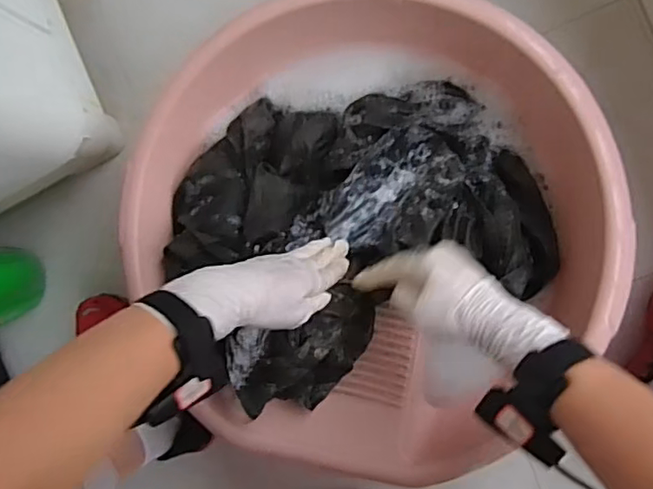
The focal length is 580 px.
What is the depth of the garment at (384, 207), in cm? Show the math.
Endpoints: (163, 276), (486, 111)
Physical span ≈ 34.8 cm
Apparent span = √((486 − 163)² + (276 − 111)²) = 363 px
Depth = focal length × physical span / apparent span = 580 × 34.8 / 363 = 55.6 cm
